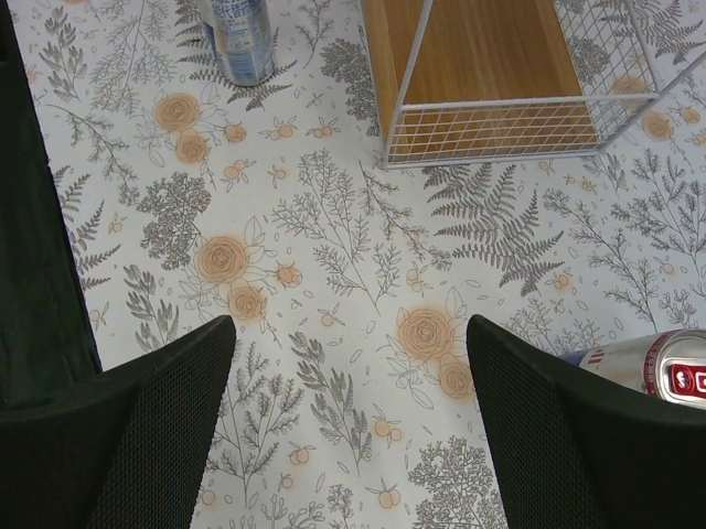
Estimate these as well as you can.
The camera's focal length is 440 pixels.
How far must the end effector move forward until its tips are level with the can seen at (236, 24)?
About 27.0 centimeters.

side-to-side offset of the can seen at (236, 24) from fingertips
8.8 centimeters left to line up with the can seen at (236, 24).

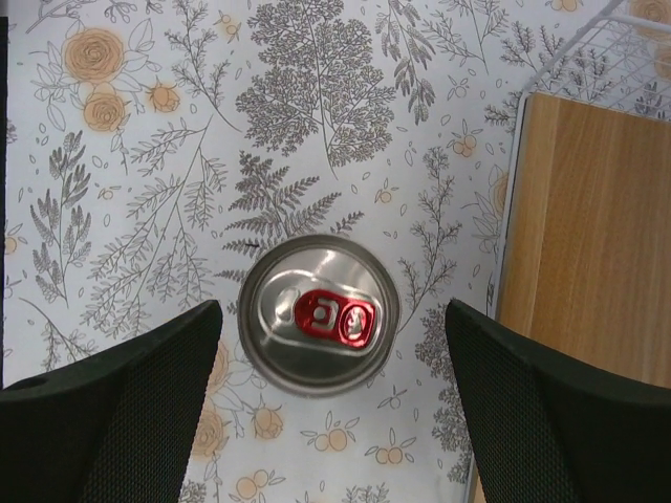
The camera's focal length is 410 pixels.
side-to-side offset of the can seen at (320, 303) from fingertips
0.3 centimeters left to line up with the can seen at (320, 303).

